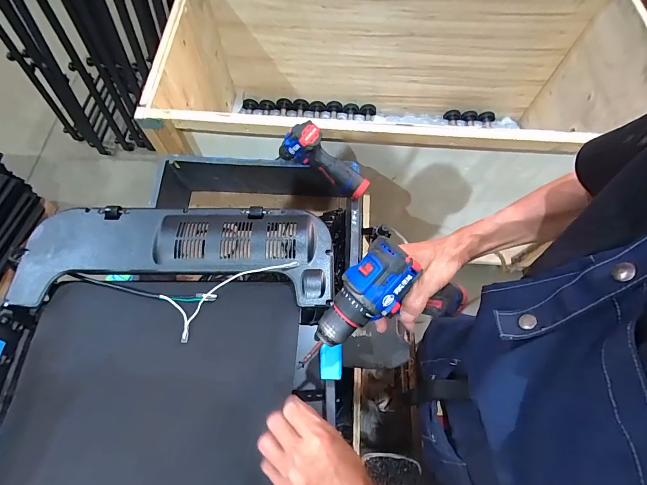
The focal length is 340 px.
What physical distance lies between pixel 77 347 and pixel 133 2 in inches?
42.54

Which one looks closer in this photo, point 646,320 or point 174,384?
point 646,320

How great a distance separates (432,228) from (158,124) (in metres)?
0.869

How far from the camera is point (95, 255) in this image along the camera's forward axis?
0.527 meters

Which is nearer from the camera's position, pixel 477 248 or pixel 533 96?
pixel 477 248

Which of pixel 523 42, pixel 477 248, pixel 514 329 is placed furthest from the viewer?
pixel 523 42

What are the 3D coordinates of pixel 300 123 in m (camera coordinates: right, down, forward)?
(-0.049, -0.256, 0.723)

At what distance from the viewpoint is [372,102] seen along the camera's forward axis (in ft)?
4.809

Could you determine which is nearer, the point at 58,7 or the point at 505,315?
the point at 505,315

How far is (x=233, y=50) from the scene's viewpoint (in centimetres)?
121.3

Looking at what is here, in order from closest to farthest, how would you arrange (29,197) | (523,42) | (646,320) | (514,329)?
(646,320)
(514,329)
(523,42)
(29,197)

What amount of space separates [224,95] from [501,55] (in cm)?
107.4

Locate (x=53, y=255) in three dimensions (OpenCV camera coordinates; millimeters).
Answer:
(-420, 21, 522)

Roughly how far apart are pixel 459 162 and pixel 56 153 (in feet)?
6.225

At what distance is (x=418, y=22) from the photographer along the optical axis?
1.156 meters

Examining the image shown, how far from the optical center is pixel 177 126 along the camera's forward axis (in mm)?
763

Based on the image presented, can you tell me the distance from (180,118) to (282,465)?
0.693m

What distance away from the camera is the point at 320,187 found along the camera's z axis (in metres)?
0.906

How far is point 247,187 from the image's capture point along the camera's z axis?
0.907 m

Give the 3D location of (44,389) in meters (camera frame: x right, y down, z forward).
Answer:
(-0.377, 0.199, 0.454)

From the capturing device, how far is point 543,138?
2.420 feet

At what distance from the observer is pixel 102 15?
1.094 m

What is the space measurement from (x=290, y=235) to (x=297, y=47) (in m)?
1.005
